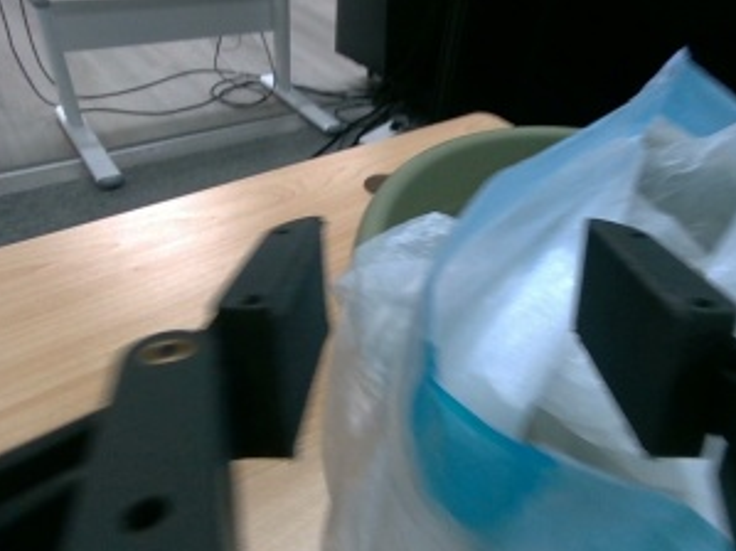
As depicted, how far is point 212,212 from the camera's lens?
1.681ft

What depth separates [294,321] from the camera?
0.09 meters

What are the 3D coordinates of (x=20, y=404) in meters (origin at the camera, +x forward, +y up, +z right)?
(0.349, -0.079, -0.211)

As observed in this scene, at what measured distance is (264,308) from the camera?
0.08 m

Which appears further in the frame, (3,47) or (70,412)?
(3,47)

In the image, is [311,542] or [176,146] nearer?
[311,542]

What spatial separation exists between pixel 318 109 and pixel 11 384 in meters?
1.81

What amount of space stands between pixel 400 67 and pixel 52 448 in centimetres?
195.4

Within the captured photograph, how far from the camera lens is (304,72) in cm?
232.4

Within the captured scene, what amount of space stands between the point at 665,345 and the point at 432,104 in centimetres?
179.7

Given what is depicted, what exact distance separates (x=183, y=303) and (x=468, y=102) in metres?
1.45

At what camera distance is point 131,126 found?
1.87 meters

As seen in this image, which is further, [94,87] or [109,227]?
[94,87]

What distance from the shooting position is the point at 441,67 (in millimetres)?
1618

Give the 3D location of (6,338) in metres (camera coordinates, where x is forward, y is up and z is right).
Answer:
(0.387, -0.043, -0.244)

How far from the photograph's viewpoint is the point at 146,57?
2.30 metres

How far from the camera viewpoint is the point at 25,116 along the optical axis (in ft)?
6.00

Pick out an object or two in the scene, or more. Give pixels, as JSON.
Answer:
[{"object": "blue hem", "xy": [518, 471]}]
